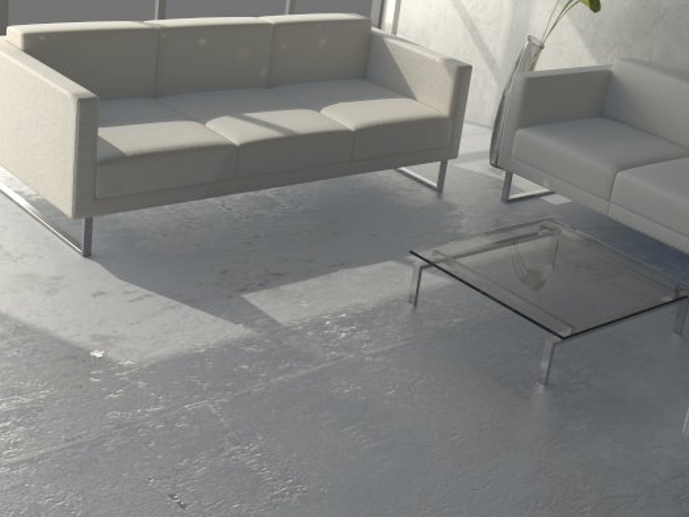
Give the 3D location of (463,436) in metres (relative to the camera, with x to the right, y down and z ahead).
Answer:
(0.35, 0.52, 3.40)

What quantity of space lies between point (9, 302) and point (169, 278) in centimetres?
55

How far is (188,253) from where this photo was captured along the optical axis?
4334mm

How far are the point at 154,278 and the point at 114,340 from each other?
467 mm

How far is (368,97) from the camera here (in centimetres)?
515

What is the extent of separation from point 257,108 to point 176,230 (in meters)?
0.65

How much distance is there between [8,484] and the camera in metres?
2.97

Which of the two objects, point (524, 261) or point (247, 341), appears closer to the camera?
point (247, 341)

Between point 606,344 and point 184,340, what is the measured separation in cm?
146

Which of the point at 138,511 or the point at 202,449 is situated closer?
the point at 138,511

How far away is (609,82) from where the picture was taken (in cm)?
539

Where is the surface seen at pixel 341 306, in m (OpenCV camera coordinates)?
(-0.01, 0.17, 4.08)

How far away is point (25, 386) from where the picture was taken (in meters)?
3.39

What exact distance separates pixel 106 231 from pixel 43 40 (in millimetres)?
752

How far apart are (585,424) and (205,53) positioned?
2324 millimetres

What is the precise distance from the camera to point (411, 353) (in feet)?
12.5

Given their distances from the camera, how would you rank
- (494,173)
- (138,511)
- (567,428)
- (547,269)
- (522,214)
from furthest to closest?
(494,173) → (522,214) → (547,269) → (567,428) → (138,511)

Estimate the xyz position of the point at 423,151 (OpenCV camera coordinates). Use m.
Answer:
(0.35, -0.47, 5.09)

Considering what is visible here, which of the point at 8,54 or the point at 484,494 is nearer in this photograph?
the point at 484,494

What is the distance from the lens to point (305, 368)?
12.0 ft

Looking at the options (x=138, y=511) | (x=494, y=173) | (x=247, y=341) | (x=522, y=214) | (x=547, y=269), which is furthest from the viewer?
(x=494, y=173)

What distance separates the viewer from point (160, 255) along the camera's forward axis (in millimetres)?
4297

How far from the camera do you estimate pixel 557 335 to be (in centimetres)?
365
